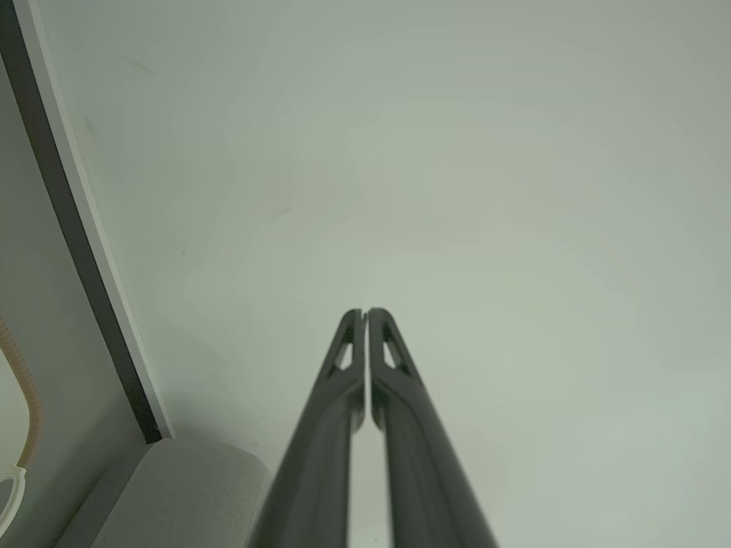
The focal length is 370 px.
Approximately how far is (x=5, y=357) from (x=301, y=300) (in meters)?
0.419

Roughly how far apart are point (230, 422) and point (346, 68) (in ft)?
2.495

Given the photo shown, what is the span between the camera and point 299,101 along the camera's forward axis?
1.795 feet

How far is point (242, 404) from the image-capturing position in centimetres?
82.0

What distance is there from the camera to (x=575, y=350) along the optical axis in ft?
2.397

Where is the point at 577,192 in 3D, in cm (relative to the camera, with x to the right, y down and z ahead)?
(33.3, -12.8, 59.8)

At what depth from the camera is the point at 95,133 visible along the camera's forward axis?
570 mm

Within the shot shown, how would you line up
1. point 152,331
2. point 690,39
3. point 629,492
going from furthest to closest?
1. point 629,492
2. point 152,331
3. point 690,39

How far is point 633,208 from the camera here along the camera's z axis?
606mm

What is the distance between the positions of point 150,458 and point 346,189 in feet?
2.072

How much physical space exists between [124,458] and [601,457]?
104.9 cm

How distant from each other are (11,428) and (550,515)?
1.174 m

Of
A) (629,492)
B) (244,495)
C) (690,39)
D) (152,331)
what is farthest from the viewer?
(629,492)

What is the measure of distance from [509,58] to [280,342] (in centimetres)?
60.6

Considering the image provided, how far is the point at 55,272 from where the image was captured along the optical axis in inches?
23.94

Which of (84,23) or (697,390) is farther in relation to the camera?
(697,390)

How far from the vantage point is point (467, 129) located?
56.2 centimetres

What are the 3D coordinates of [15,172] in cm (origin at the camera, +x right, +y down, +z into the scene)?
(-51.8, -15.1, 53.3)

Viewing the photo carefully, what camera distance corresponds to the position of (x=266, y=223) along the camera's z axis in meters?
0.631

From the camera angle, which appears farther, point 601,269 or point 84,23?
point 601,269

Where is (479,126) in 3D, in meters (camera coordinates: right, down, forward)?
(0.166, -0.215, 0.560)

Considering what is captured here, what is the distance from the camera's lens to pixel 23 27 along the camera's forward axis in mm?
494

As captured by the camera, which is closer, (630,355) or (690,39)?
(690,39)
